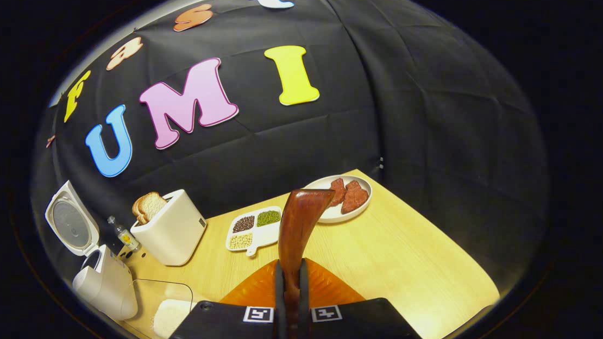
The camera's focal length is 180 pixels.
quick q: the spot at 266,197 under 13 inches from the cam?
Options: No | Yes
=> No
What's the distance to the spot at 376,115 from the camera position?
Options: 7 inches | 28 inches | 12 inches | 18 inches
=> 28 inches
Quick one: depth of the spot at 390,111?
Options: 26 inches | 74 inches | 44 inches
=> 26 inches
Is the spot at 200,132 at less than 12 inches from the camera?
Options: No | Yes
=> No
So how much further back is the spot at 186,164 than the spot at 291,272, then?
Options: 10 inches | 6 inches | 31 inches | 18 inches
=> 18 inches
